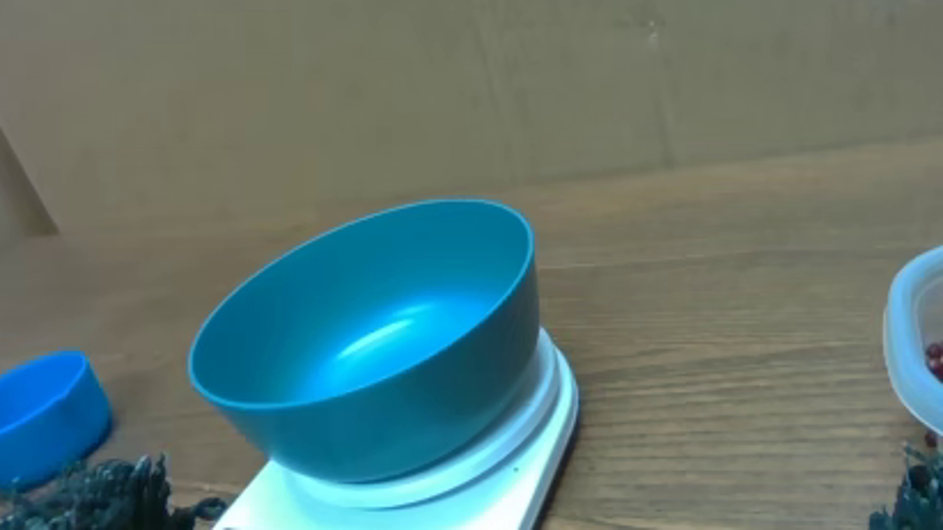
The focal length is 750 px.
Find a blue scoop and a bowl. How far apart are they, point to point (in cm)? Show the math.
Blue scoop: pixel (26, 425), depth ≈ 44.1 cm
Bowl: pixel (363, 349), depth ≈ 41.8 cm
Difference across the image ≈ 21.4 cm
Depth difference = 44.1 - 41.8 = 2.3 cm
Distance = sqrt(difference across the image^2 + depth difference^2) = sqrt(21.4^2 + 2.3^2) = 21.5 cm
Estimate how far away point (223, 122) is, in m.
0.785
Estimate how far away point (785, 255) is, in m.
0.471
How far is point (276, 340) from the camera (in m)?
0.398
